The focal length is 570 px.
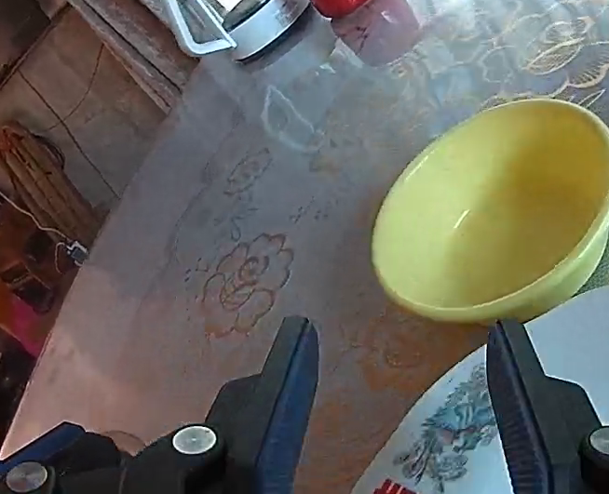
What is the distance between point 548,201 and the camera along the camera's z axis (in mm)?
247

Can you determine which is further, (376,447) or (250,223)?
(250,223)

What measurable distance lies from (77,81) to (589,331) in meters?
1.725

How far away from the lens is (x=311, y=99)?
0.513m

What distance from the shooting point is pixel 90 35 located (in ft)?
4.739

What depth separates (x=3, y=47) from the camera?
5.101 ft

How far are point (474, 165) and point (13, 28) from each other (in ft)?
5.453

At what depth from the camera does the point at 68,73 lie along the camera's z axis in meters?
1.586

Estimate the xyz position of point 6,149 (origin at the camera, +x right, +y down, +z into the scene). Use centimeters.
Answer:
(-112.1, -32.3, 191.0)

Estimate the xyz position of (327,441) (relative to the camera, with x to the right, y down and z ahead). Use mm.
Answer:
(9, 94, 265)

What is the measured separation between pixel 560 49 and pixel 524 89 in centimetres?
3.9

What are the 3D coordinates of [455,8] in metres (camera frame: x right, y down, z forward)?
(0.125, -0.202, 0.445)

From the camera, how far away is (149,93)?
1.456m

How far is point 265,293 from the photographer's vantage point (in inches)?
14.73

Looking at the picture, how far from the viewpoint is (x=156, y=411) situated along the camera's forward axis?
37.5 cm

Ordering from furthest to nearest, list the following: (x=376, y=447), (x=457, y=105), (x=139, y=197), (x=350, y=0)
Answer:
(x=139, y=197)
(x=350, y=0)
(x=457, y=105)
(x=376, y=447)

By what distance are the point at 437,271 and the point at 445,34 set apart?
250 millimetres

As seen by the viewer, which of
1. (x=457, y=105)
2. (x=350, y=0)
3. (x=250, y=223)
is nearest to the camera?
(x=457, y=105)

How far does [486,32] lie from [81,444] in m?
0.375

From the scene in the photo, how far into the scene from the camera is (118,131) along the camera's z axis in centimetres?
172.3

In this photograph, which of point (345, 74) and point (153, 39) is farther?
point (153, 39)

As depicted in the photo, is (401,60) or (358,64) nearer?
(401,60)

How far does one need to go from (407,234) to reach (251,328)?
13.8cm
